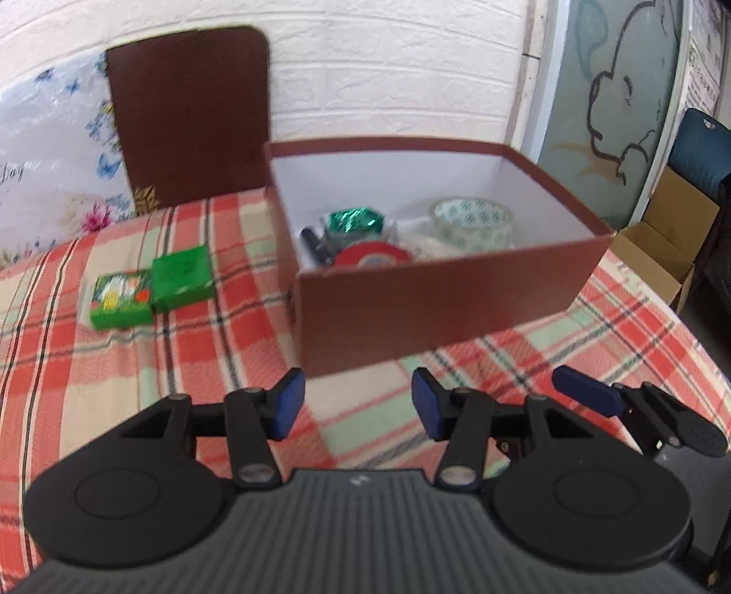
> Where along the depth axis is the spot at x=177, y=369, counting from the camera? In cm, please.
23.3 centimetres
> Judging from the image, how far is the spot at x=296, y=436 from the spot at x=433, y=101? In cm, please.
54.0 centimetres
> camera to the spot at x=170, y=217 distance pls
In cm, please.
37.9 centimetres
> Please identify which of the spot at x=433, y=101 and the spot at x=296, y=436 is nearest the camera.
the spot at x=296, y=436
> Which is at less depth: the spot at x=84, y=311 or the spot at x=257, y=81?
the spot at x=84, y=311
